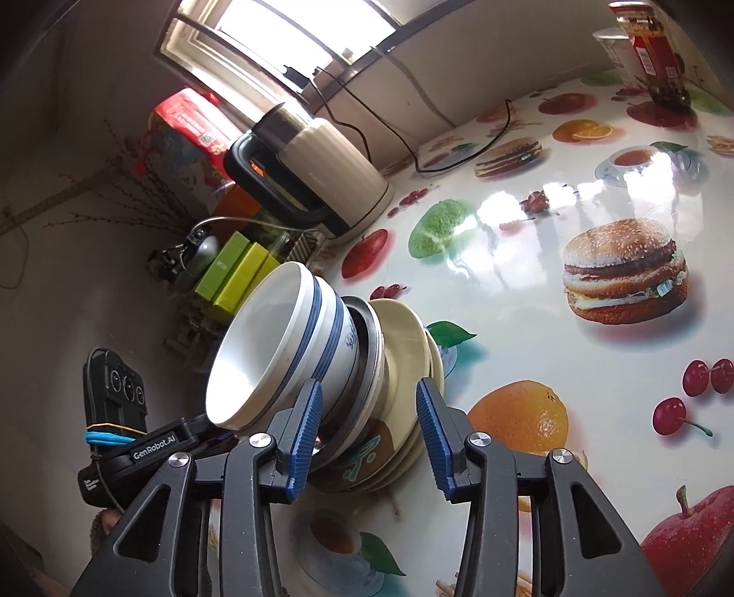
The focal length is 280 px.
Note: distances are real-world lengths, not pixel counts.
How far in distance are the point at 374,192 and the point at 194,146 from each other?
17.77 inches

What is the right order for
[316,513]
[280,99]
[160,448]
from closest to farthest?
[160,448] → [316,513] → [280,99]

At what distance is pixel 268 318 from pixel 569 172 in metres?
0.29

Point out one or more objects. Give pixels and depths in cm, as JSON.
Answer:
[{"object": "black handle", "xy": [277, 197], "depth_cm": 33.1}]

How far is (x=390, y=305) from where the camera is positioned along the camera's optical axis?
0.682 feet

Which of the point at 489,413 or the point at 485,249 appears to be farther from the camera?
the point at 485,249

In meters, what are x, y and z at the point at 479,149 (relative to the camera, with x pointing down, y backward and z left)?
(-0.229, -0.328, -0.159)

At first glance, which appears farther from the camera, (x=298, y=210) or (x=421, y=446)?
(x=298, y=210)

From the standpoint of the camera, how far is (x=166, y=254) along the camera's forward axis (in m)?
0.52

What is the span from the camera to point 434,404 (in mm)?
97

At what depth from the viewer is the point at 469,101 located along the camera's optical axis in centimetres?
39.7

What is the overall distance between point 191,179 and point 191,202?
20.8 cm

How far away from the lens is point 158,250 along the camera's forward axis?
857 mm

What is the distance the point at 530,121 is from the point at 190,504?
0.48 m

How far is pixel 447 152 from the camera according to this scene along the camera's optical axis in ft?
1.28

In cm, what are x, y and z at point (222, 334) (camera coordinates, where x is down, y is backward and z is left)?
(6.5, -73.7, 41.5)

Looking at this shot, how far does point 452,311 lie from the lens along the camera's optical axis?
0.21 metres

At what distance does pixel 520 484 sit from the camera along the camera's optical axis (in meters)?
0.06
